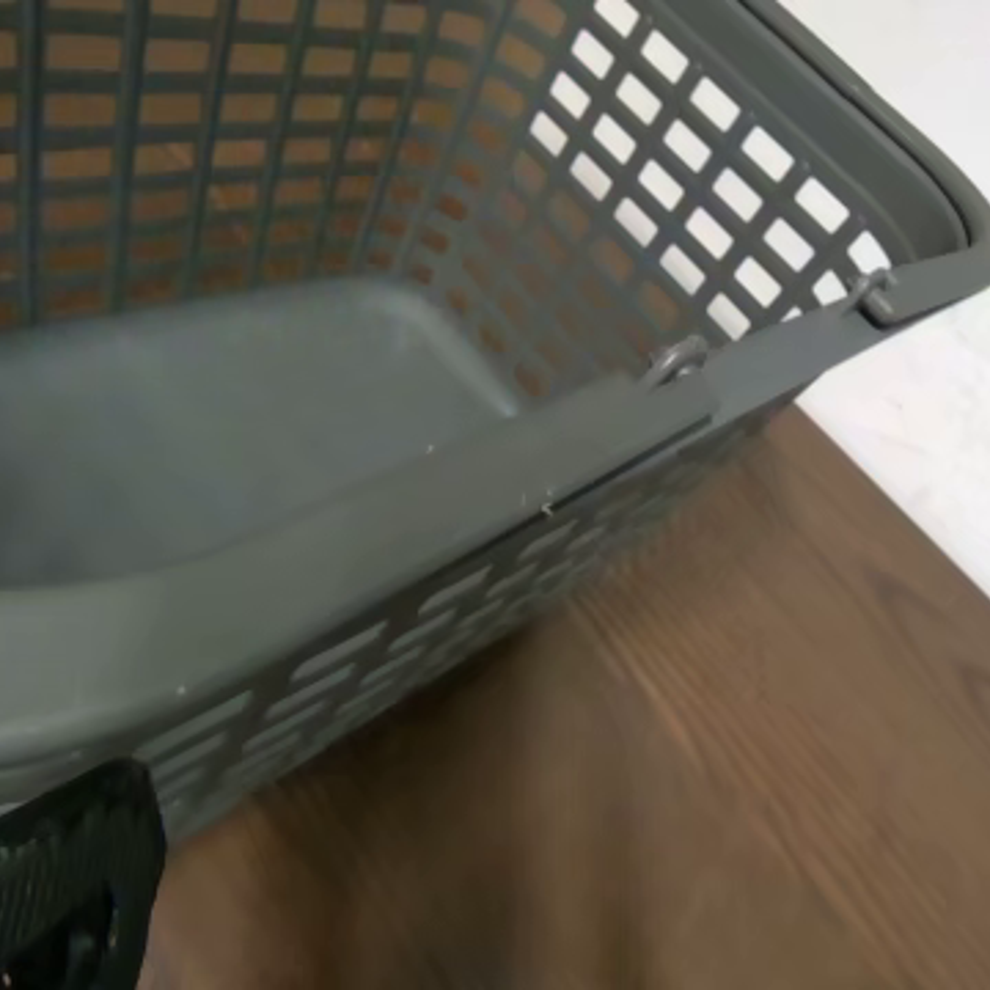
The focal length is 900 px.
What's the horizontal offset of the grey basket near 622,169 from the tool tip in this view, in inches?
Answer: 0.4in right
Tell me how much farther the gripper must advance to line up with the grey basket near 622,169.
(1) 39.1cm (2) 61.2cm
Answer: 1
